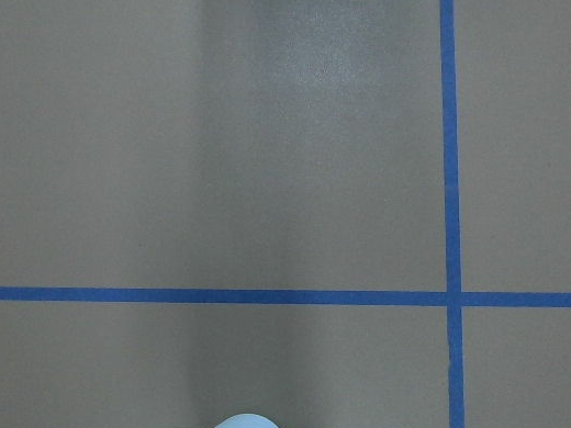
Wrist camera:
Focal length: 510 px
measured depth of the spot at x=14, y=200: 38.5 cm
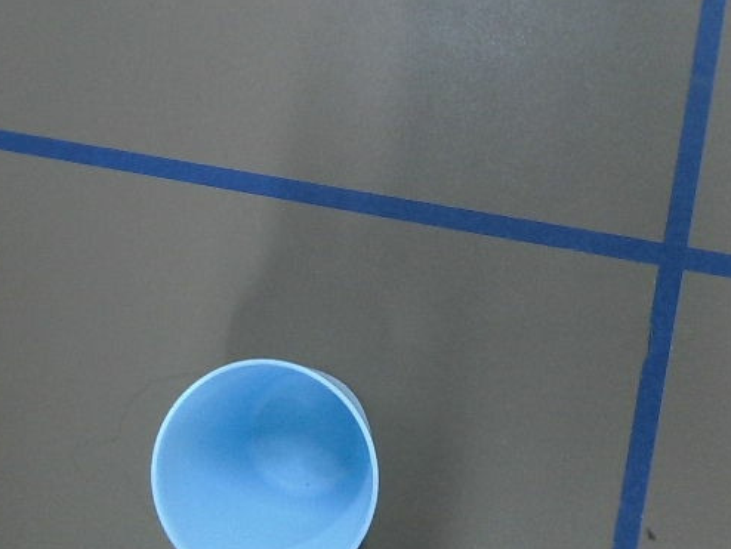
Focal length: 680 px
measured depth of the spot at x=711, y=394: 29.6 cm
